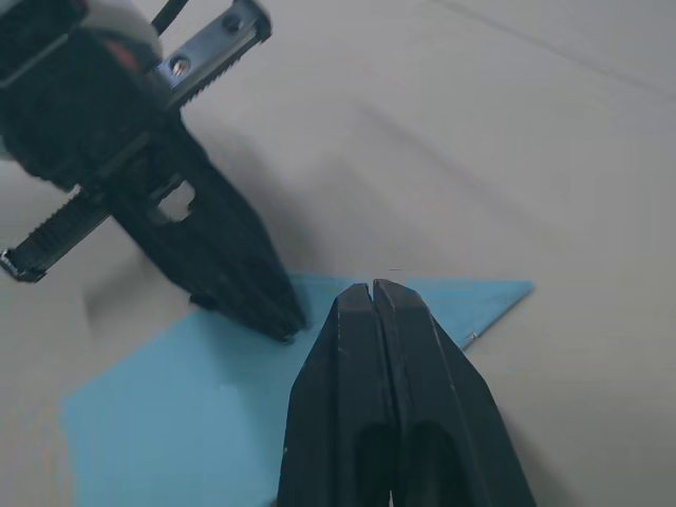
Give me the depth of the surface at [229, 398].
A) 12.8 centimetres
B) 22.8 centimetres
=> A
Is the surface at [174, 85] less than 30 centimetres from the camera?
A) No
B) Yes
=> B
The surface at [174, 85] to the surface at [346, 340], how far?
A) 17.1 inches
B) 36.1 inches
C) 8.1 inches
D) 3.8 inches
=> D
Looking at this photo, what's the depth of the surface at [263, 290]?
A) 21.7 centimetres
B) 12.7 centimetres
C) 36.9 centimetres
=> B
